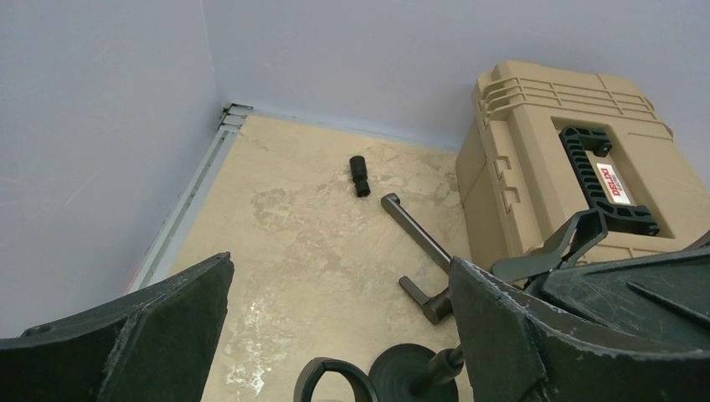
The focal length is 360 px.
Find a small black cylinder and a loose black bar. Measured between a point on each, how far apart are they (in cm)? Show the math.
Small black cylinder: pixel (360, 176), depth ≈ 59.7 cm
Loose black bar: pixel (419, 234), depth ≈ 54.7 cm
Difference in the image plane ≈ 12.8 cm
Depth difference = 59.7 − 54.7 = 5.0 cm
Straight-line distance = √(difference in the image plane² + depth difference²) = √(12.8² + 5.0²) = 13.7 cm
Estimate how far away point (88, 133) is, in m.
0.39
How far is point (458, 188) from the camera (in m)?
0.64
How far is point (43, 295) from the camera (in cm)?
36.6
